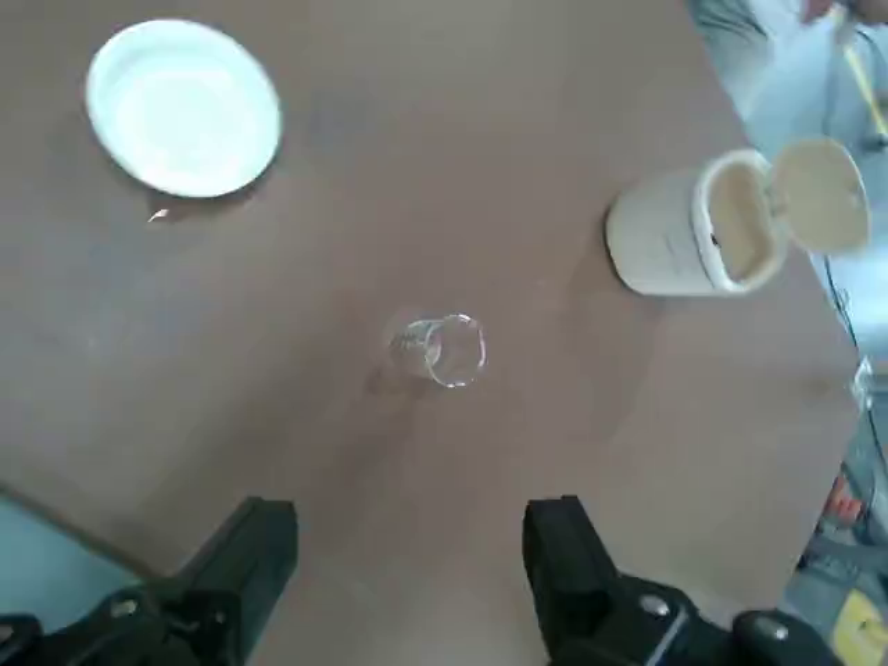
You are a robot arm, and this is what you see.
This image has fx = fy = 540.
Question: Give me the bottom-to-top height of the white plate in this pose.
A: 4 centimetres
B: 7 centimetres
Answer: A: 4 centimetres

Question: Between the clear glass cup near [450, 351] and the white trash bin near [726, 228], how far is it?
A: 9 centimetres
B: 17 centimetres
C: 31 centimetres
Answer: C: 31 centimetres

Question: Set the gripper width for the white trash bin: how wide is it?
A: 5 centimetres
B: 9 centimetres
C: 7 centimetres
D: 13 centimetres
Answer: D: 13 centimetres

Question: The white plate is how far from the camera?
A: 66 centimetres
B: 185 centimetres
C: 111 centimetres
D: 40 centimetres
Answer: D: 40 centimetres

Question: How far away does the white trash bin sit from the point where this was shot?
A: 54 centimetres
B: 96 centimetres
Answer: A: 54 centimetres

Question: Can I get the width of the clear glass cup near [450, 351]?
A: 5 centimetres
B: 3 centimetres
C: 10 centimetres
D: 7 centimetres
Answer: D: 7 centimetres

